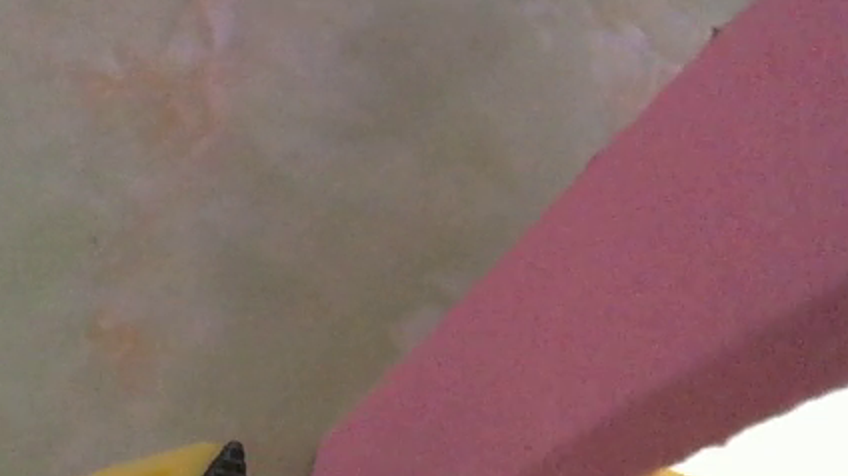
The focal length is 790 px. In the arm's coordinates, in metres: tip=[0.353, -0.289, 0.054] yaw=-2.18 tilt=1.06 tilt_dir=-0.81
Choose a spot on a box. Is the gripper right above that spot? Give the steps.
Box: pixel (741, 227)
Where the gripper would land: (389, 433)
Error right in the image ≈ 0.007 m
Error up in the image ≈ 0.005 m
Image right, in the arm's axes = (cos(yaw), sin(yaw)) = (cos(-2.18), sin(-2.18)) = (-0.572, -0.820)
Image up, in the arm's axes = (-sin(yaw), cos(yaw)) = (0.820, -0.572)
Move = error right × image right + error up × image up = 0.007 × (-0.572, -0.820) + 0.005 × (0.820, -0.572) = (0.000, -0.009) m
New position = tip + move = (0.353, -0.289) + (0.000, -0.009) = (0.353, -0.298) m
Distance to move = √(0.000² + (-0.009)²) = 0.009 m
Lined up (within 0.02 m)? 0.009 < 0.02, so yes
